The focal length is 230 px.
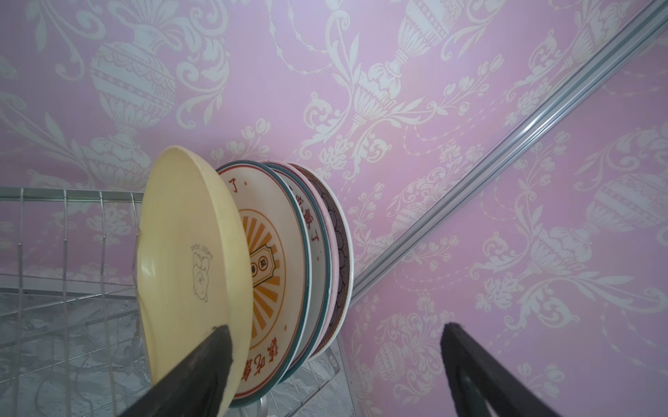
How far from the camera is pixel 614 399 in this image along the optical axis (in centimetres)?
32.9

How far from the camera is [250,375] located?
0.624ft

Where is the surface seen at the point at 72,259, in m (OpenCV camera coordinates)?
(-0.468, 0.094, 0.415)

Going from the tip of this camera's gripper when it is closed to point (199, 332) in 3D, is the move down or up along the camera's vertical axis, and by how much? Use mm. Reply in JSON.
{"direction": "down", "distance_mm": 47}

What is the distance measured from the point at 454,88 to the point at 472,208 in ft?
0.890

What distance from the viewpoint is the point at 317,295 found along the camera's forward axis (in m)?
0.191

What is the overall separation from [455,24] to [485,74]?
10.9 cm

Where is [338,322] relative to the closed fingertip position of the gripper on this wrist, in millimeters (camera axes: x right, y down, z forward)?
(3, 48, 112)

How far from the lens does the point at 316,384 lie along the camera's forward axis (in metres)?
0.566

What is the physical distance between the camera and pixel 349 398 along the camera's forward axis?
0.591 meters

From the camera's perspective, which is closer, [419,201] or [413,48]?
[413,48]

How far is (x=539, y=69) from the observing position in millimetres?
414

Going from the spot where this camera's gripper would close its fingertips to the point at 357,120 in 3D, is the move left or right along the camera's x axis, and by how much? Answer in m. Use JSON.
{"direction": "right", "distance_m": 0.038}

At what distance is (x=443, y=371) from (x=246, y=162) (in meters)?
0.565

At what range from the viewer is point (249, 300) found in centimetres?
13.5

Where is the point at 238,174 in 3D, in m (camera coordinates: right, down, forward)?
(-0.098, -0.027, 0.236)

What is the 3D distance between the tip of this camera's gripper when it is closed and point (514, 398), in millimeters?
58

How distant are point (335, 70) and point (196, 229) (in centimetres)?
26.9

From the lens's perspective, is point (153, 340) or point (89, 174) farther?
point (89, 174)

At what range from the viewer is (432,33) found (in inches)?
13.18

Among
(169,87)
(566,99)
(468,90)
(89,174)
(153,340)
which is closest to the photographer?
(153,340)

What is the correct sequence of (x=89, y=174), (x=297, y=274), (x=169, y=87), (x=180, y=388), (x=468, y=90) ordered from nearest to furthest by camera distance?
(x=180, y=388), (x=297, y=274), (x=169, y=87), (x=89, y=174), (x=468, y=90)

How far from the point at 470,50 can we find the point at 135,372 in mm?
741

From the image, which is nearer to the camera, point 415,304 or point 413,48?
point 413,48

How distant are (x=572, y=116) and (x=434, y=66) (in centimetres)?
31.4

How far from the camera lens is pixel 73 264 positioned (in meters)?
0.422

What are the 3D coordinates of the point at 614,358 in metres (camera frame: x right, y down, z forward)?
(0.403, 0.211, 0.339)
